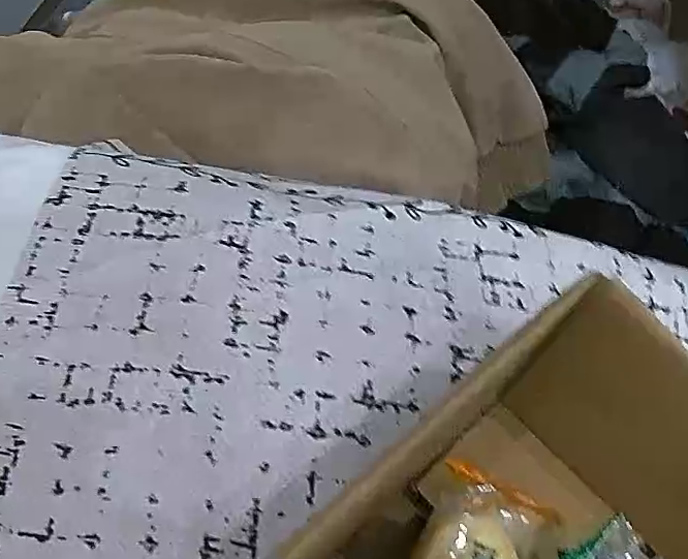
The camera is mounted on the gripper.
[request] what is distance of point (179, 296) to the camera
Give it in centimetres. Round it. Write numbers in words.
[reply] Thirty-five centimetres
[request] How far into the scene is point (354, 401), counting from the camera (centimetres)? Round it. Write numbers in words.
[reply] Thirty-three centimetres
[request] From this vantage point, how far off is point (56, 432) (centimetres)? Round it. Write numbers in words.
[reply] Twenty-nine centimetres
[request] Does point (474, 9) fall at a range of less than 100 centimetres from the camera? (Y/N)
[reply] Y
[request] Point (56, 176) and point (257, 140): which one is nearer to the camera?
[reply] Point (56, 176)
